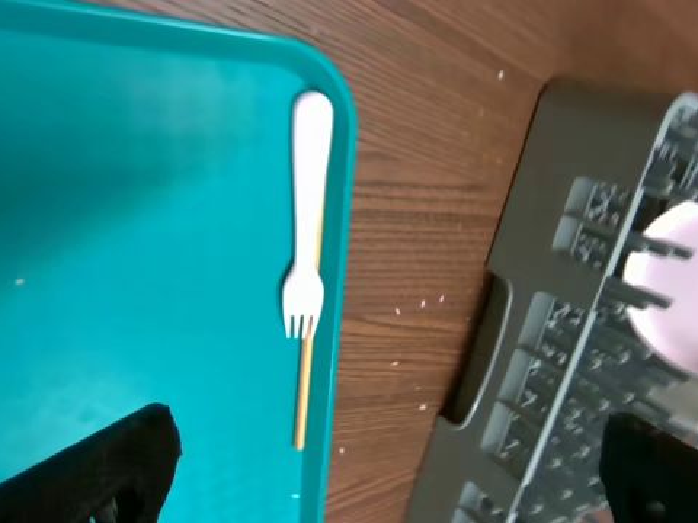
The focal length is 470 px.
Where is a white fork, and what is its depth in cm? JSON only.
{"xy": [313, 114], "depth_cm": 26.4}
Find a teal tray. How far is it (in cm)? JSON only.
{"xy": [106, 111], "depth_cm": 21.6}
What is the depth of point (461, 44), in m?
0.321
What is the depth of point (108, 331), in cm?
25.0
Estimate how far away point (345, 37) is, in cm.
27.2
